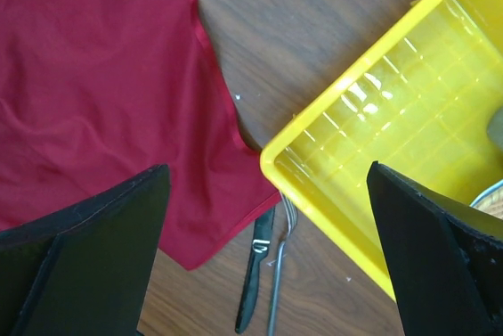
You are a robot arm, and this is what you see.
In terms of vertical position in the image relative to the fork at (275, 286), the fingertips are further up.
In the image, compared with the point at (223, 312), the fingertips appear higher.
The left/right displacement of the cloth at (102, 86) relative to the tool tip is 0.17 meters to the left.
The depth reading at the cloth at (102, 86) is 0.35 meters.
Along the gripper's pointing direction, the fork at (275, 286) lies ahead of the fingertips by 0.03 meters.
